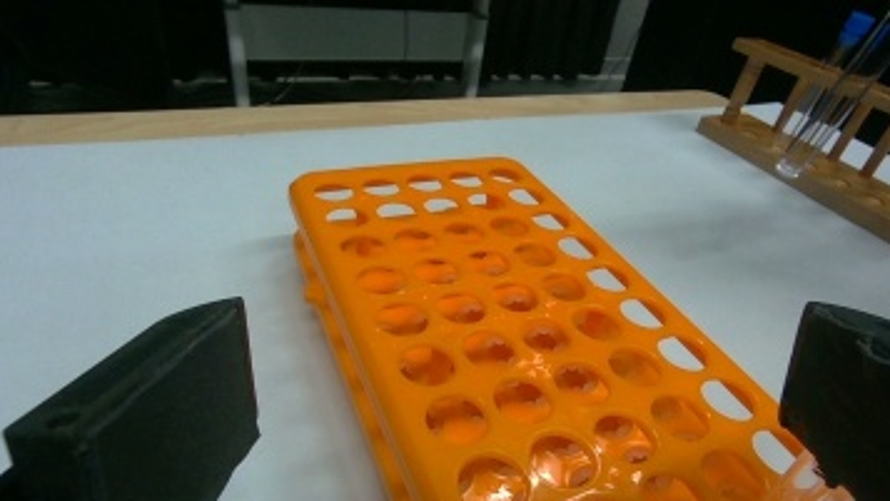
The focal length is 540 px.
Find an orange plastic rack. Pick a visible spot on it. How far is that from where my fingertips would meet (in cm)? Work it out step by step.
Where the fingertips would meet: pixel (512, 336), depth ~ 11.4 cm
Orange plastic rack: pixel (567, 424), depth ~ 16.2 cm
Forward = object depth - fingertip depth = 16.2 - 11.4 = 4.8 cm
Right of the fingertips ~ 2.1 cm
Down from the fingertips ~ 3.0 cm
Total distance = sqrt(forward**2 + right**2 + down**2) = sqrt(4.8**2 + 2.1**2 + 3.0**2) = 6.0 cm
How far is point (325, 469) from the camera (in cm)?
19.3
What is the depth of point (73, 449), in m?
0.053
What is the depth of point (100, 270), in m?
0.254
